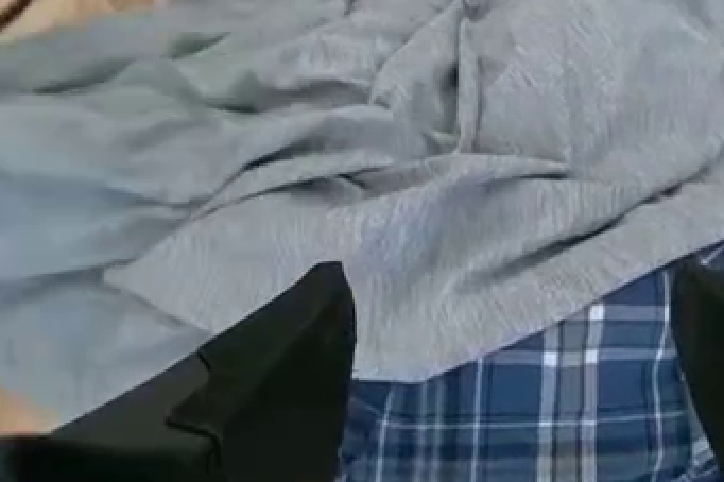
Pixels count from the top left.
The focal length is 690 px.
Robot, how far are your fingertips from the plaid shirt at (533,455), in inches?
7.3 inches
